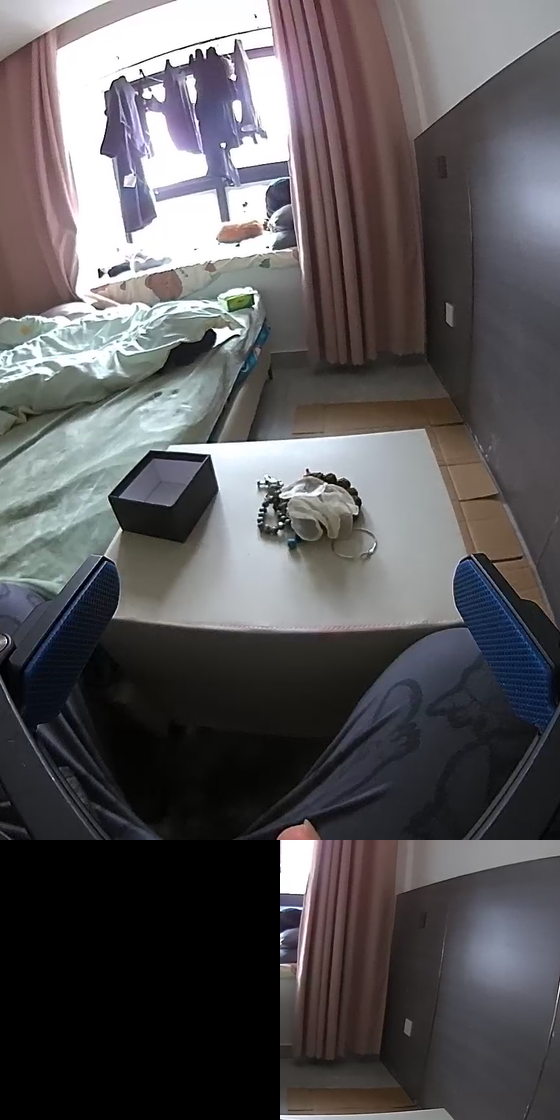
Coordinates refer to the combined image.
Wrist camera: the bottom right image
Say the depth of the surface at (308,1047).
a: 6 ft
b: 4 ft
a
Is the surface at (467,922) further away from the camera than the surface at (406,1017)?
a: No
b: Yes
a
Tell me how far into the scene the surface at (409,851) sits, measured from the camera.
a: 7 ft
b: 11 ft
a
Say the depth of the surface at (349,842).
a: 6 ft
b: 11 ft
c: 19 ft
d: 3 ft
a
